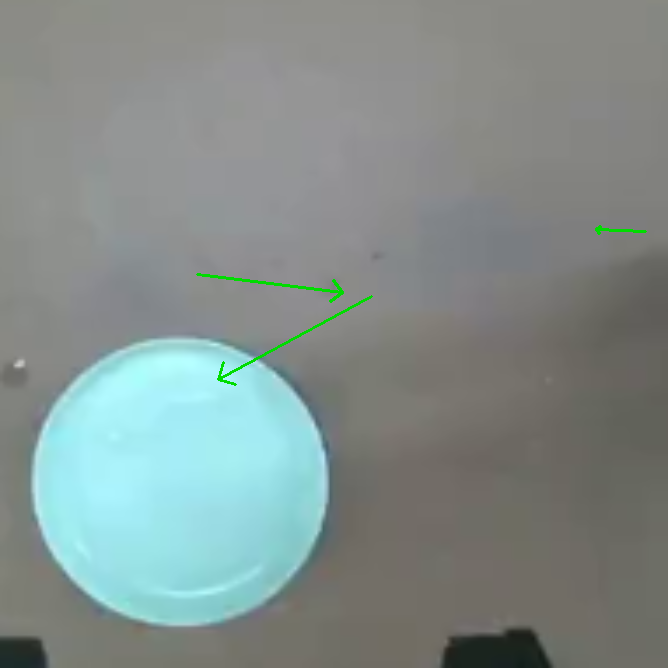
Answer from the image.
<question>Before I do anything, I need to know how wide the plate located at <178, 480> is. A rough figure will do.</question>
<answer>I'd say 7 in.</answer>
